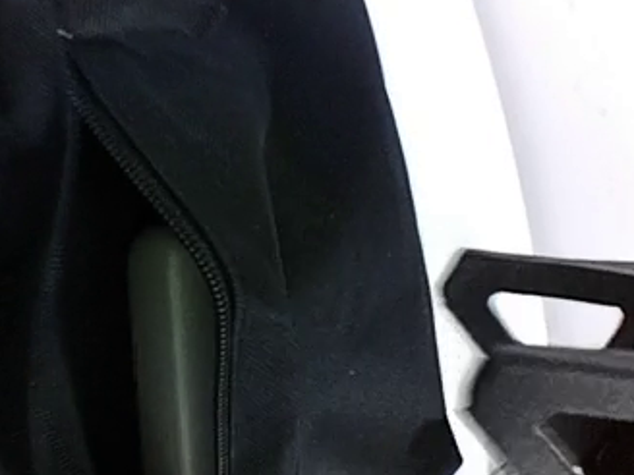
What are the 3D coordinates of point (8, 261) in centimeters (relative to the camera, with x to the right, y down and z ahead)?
(-7.9, 0.7, 15.7)

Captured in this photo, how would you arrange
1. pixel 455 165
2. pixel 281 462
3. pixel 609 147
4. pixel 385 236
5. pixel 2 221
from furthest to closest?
pixel 609 147 → pixel 455 165 → pixel 385 236 → pixel 281 462 → pixel 2 221

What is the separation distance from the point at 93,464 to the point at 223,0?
0.494 ft

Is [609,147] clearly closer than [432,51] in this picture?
No

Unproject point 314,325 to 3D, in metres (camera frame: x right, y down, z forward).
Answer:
(-0.001, 0.030, 0.224)

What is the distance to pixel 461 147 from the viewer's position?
0.60 m

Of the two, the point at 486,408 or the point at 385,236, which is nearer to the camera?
the point at 486,408

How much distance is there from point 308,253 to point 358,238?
1.18 inches

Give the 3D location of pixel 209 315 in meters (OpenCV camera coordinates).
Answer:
(-0.030, 0.022, 0.183)

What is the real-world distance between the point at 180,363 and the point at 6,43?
99 millimetres

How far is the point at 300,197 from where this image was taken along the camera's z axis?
0.23 metres

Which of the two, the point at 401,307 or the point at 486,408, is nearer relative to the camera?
the point at 486,408

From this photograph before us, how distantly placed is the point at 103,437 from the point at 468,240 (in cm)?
46.2

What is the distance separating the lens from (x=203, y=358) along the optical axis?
0.18 metres

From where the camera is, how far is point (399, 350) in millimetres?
266

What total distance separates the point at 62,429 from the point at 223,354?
0.05m

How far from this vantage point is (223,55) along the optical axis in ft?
0.66

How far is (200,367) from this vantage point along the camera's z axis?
0.18 m

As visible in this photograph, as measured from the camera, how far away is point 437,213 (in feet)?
1.79

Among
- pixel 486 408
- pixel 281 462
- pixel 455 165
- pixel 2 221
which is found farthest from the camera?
pixel 455 165

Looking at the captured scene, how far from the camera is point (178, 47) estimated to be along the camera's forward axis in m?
0.19

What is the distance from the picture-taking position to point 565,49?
2.240 feet

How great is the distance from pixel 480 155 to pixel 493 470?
0.30m
